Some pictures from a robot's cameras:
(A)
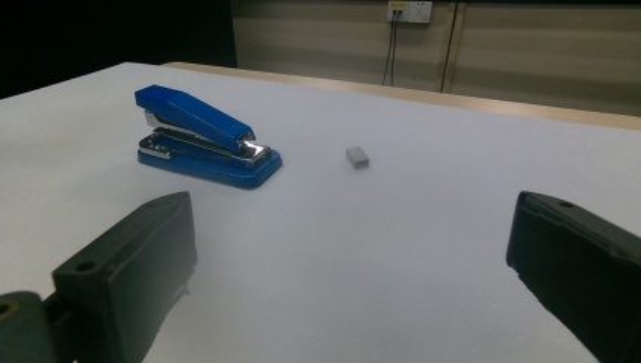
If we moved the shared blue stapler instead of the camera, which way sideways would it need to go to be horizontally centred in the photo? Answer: right
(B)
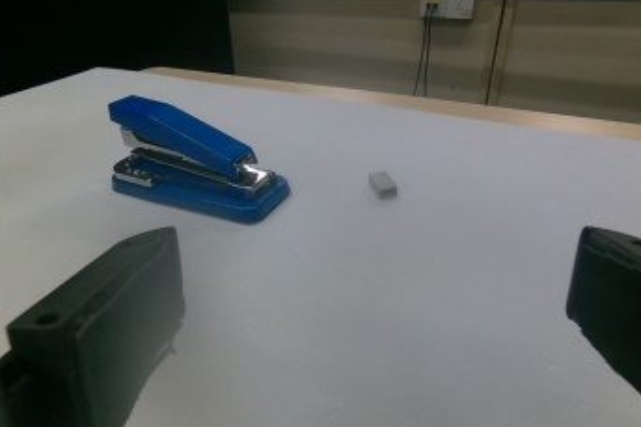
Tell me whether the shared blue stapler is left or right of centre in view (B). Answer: left
